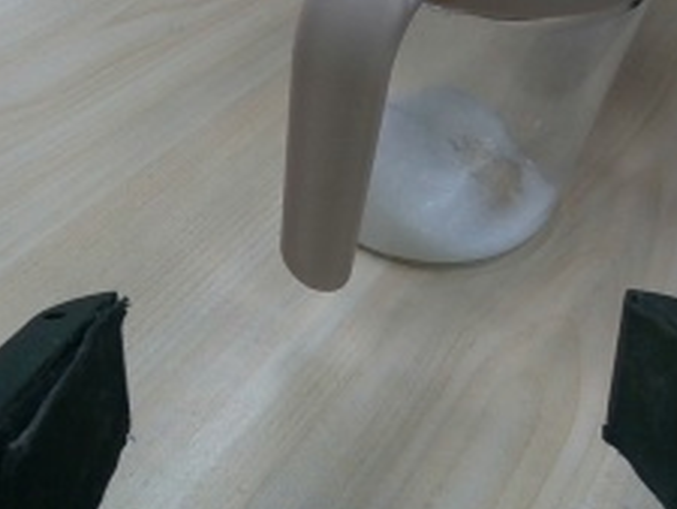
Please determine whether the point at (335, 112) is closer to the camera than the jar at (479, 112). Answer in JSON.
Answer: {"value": true}
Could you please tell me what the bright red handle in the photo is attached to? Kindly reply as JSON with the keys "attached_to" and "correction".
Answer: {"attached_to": "a clear container", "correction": "The handle is beige-grey, not bright red."}
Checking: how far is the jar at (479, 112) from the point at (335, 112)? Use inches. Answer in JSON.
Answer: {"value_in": 2.0}
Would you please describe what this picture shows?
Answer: A clear container with a beige-grey handle and some white contents at the bottom stands on a light wood-grain surface, with two dark gripper fingers at the lower edges of the view.
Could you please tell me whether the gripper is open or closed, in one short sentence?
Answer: The gripper is open.
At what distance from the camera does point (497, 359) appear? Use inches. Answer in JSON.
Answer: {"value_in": 6.5}
